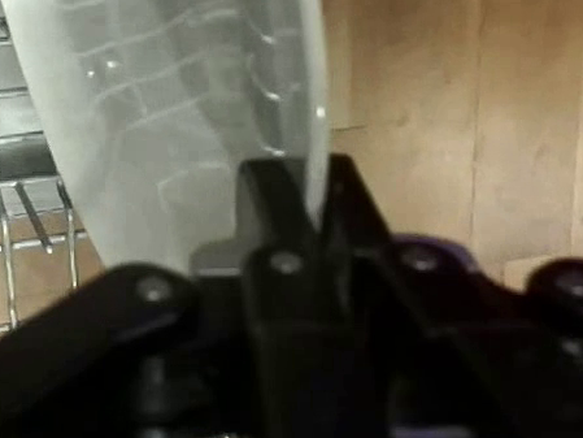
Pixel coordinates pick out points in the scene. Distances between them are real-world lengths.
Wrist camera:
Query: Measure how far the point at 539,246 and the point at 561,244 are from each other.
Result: Roughly 33 mm
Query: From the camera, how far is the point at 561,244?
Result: Roughly 1388 mm
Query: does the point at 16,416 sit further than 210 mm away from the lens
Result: Nope
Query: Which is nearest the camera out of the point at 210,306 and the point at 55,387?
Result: The point at 55,387
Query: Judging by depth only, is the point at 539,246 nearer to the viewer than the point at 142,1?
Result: Nope
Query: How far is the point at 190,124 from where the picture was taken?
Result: Roughly 212 mm
